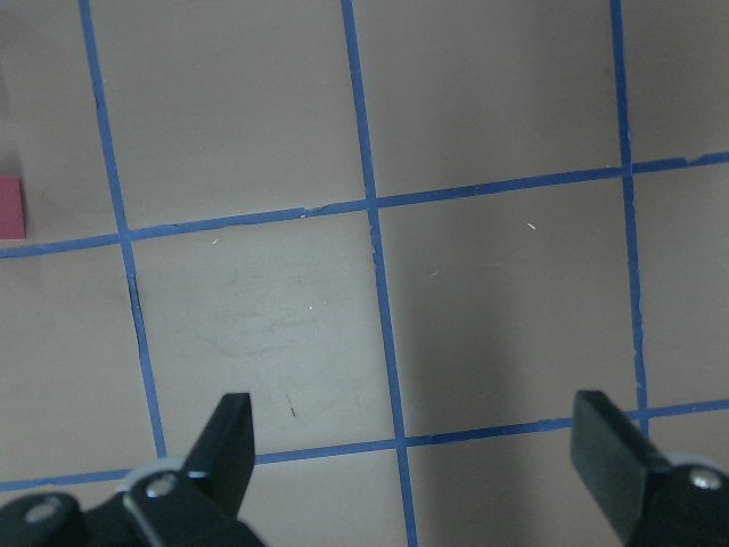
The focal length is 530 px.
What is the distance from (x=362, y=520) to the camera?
53.8 cm

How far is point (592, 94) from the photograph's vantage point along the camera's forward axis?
484 millimetres

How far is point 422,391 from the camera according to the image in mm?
521

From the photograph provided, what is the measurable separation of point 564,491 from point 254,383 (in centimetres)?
32.7

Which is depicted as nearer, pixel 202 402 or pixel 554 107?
pixel 554 107

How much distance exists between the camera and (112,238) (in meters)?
0.508

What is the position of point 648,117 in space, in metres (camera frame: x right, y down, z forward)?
(0.251, -0.140, 0.486)

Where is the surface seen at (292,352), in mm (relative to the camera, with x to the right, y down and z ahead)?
(-79, 79, 519)

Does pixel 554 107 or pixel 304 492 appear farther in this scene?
pixel 304 492

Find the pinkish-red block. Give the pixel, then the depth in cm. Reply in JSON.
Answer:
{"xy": [8, 209], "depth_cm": 49.6}

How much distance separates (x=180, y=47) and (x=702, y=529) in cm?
52.3

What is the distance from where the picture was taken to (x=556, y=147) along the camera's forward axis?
1.610 ft

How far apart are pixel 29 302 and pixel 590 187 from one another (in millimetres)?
548

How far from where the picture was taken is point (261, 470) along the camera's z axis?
21.01 inches

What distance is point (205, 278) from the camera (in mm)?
511

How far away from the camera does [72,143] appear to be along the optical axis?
49.7 centimetres

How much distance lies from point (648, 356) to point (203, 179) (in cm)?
45.7
